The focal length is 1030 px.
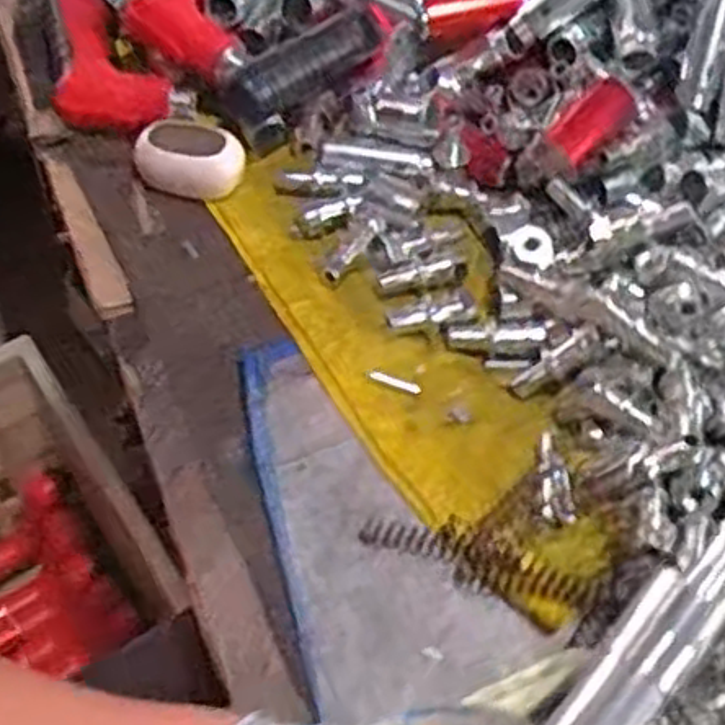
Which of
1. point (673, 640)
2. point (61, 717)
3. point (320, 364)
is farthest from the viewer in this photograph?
point (320, 364)

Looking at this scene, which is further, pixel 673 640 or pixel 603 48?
pixel 603 48

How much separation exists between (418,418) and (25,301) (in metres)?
1.002

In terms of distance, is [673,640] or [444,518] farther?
[444,518]

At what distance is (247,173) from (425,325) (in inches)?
5.98

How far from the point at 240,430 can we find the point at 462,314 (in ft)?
0.459

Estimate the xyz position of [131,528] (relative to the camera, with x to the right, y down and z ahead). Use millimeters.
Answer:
(-183, 131, 819)

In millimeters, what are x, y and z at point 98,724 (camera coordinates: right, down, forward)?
(-95, 130, 373)

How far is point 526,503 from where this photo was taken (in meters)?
0.491

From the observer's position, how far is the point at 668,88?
629mm

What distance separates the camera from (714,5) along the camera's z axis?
24.23 inches

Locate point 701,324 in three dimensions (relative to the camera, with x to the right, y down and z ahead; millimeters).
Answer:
(168, -19, 511)

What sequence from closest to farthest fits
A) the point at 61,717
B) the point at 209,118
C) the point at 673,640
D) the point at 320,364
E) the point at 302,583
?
the point at 673,640 < the point at 61,717 < the point at 302,583 < the point at 320,364 < the point at 209,118

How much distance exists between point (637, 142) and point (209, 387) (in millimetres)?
281

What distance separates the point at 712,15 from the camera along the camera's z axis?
2.008 feet

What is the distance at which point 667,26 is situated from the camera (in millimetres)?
638

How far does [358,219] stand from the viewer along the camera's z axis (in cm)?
59.0

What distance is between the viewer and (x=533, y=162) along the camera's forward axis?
0.605m

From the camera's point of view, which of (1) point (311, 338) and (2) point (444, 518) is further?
(1) point (311, 338)

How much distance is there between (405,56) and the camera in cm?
64.3

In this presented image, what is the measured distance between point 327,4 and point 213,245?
0.182 metres

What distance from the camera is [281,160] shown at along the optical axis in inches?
24.69

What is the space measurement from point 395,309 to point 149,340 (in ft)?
0.441
